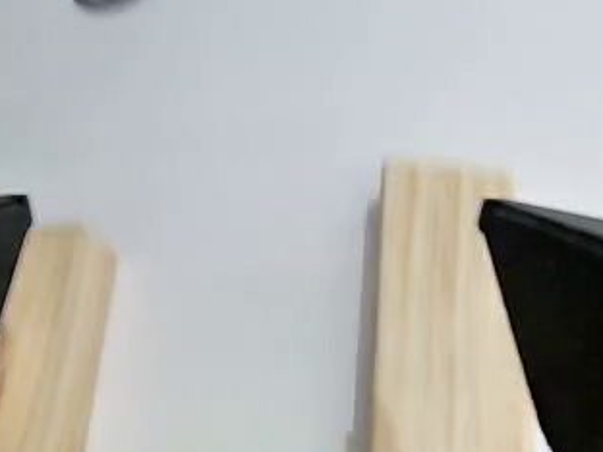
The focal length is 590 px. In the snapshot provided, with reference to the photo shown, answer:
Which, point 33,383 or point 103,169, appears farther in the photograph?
point 103,169

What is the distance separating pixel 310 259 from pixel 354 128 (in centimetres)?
5.6

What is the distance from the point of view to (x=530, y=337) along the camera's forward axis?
0.089 m

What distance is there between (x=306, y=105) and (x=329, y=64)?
0.022 m

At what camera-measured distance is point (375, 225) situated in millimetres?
196

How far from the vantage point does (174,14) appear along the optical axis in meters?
0.274

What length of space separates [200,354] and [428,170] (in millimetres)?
95

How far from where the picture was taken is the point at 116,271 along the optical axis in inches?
8.01

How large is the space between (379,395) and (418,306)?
0.092ft

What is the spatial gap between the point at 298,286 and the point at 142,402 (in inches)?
2.35

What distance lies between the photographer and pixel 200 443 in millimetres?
169

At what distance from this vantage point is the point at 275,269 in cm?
19.4

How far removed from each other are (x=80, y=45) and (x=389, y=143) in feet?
0.546

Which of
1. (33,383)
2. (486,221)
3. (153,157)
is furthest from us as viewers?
(153,157)

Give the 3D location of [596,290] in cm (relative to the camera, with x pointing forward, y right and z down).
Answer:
(7.3, 3.4, 0.7)

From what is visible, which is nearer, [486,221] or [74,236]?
[486,221]

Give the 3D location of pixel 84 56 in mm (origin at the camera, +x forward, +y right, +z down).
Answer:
(272, -106, -82)

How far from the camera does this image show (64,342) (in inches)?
6.83

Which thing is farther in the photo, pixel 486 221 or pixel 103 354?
pixel 103 354

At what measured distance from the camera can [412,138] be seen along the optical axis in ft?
0.690

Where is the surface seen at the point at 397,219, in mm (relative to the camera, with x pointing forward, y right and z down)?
(187, 29, -2)

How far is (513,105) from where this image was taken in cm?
21.0

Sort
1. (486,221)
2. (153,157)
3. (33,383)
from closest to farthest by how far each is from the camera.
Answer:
(486,221), (33,383), (153,157)
